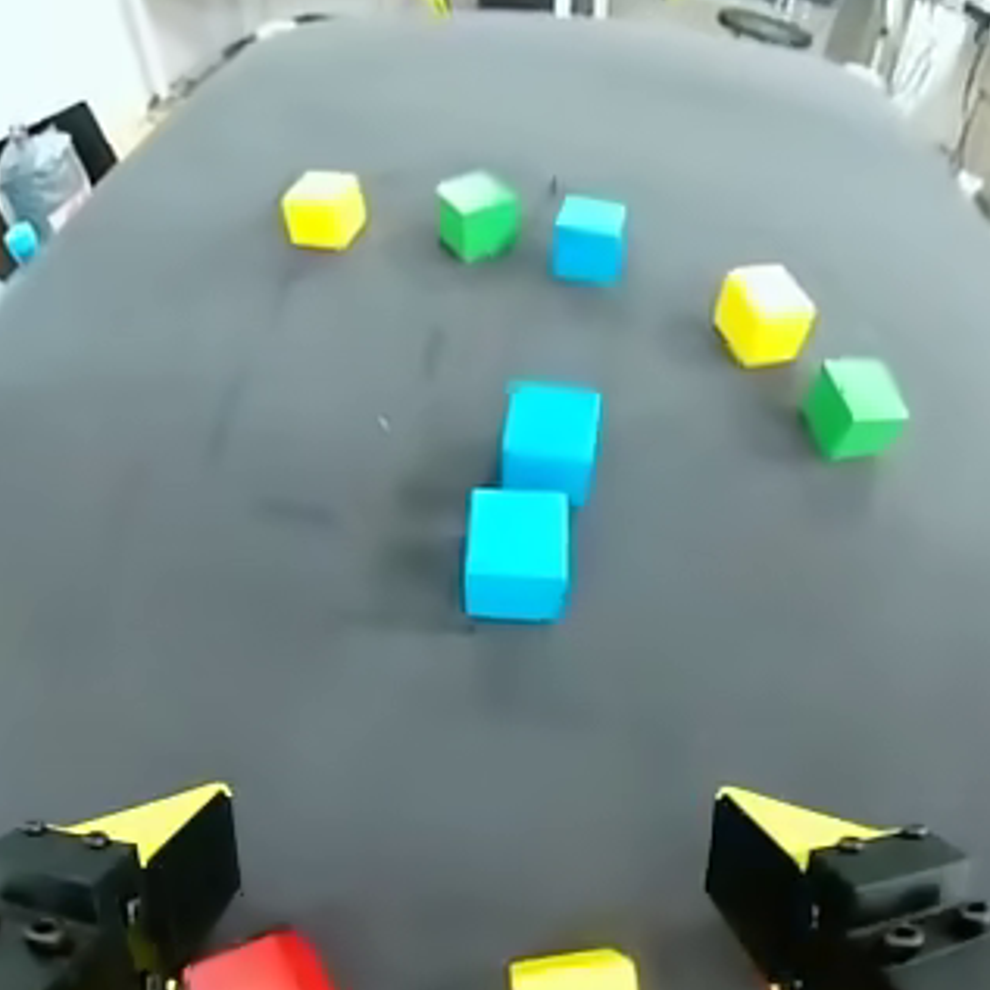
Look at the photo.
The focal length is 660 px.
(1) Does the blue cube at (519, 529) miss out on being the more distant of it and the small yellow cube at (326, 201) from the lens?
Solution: yes
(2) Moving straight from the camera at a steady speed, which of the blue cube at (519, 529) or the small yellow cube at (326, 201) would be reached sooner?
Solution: the blue cube
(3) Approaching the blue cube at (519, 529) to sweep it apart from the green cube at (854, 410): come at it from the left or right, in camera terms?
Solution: right
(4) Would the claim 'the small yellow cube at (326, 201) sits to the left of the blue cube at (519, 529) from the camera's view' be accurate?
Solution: yes
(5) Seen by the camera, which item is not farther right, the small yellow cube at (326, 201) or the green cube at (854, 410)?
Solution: the small yellow cube
